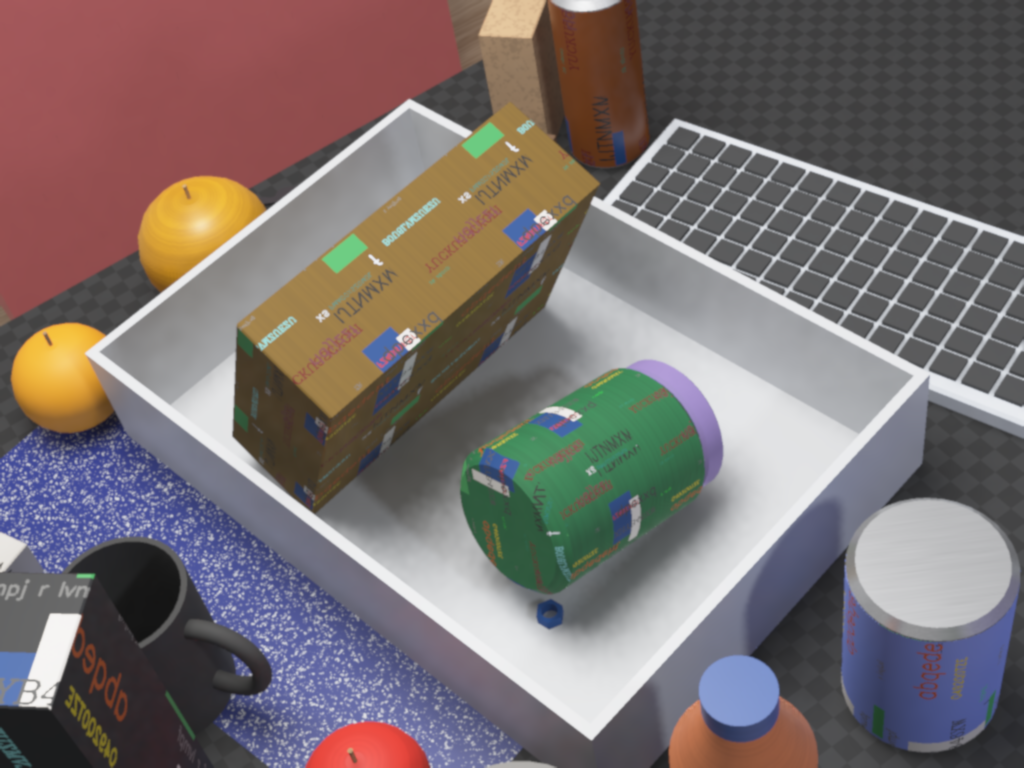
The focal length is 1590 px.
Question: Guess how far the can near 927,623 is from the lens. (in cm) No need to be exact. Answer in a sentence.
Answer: Along the camera's viewing axis, the can near 927,623 is 67 centimeters out.

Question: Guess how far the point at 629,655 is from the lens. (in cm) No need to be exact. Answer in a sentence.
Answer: Along the camera's viewing axis, the point at 629,655 is 80 centimeters out.

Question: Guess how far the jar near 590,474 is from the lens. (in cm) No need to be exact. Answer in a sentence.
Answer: Along the camera's viewing axis, the jar near 590,474 is 77 centimeters out.

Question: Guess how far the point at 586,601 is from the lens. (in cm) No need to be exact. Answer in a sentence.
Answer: Along the camera's viewing axis, the point at 586,601 is 83 centimeters out.

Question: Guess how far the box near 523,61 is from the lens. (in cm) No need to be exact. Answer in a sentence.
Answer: Along the camera's viewing axis, the box near 523,61 is 100 centimeters out.

